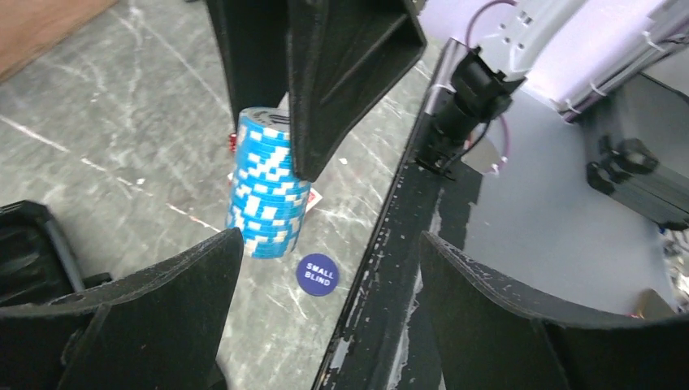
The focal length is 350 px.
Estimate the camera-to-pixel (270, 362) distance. 32.9 cm
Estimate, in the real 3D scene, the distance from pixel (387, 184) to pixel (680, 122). 65.4 cm
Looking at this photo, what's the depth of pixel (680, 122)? 68.9 cm
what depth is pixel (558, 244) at 54.2 cm
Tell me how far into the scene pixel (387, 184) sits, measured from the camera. 48.6 cm
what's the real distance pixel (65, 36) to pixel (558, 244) 74.1 cm
